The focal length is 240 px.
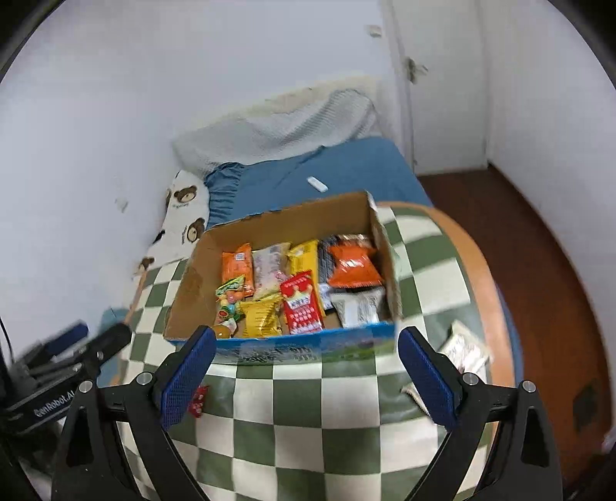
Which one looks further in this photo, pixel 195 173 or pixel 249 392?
pixel 195 173

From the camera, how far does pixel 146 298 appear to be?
1.796 ft

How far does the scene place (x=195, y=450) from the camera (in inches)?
11.73

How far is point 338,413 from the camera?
0.290 metres

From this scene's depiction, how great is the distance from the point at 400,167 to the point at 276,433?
1.451 metres

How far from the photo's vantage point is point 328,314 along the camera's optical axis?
0.394 metres

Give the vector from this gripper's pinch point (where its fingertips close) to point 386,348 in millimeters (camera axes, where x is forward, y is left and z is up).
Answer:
(181, -115, -86)

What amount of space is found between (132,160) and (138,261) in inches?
24.15

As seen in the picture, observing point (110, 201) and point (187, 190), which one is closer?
point (110, 201)

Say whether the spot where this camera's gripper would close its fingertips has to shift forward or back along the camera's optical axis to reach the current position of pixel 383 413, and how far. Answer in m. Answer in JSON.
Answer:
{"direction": "forward", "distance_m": 0.141}

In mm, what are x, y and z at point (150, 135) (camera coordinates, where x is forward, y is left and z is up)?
(1196, 1054, 868)

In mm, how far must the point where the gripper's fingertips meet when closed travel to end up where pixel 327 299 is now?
267

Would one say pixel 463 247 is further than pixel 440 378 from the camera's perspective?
Yes

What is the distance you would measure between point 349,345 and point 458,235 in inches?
11.53

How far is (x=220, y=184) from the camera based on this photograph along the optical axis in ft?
4.982

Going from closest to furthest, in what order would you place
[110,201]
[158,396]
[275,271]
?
[158,396] → [275,271] → [110,201]

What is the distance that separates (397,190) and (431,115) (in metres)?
1.163

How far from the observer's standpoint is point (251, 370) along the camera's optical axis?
37.1cm

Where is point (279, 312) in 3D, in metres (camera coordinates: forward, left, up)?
(0.418, 0.046, -0.089)

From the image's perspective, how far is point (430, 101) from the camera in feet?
4.839

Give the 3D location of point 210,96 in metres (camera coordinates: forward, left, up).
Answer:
(1.299, 0.676, 1.186)

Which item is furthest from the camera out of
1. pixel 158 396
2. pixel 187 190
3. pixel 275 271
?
pixel 187 190

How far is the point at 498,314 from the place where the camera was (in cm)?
26.2

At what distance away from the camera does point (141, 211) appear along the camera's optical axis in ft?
3.707

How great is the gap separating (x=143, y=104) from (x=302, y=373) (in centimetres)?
184.4

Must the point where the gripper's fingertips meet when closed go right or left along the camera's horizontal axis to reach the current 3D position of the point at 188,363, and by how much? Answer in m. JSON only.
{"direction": "left", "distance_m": 0.049}

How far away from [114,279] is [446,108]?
269.2 centimetres
